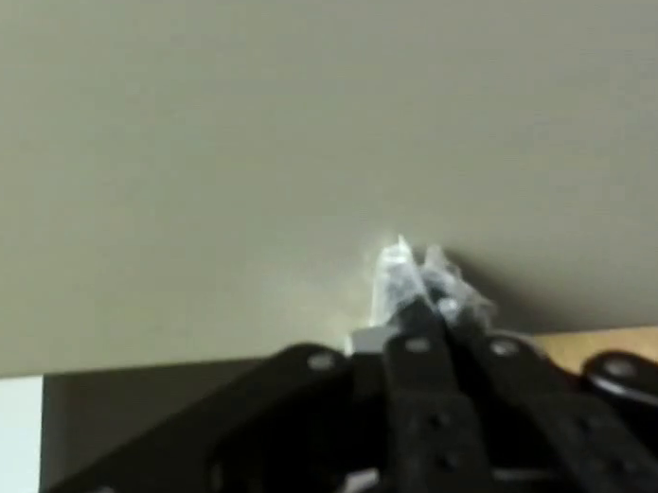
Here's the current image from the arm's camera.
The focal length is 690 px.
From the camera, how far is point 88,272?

Estimated at 169 millimetres.

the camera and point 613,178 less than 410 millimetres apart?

yes

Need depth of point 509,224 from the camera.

Looks like 184 millimetres.

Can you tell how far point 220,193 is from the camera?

Point 220,193 sits about 169 millimetres away.

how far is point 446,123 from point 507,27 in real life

I'd say 26 millimetres.

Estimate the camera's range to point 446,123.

I'd estimate 174 millimetres.

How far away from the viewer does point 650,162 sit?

Roughly 186 millimetres.

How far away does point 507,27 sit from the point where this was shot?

Roughly 170 millimetres.

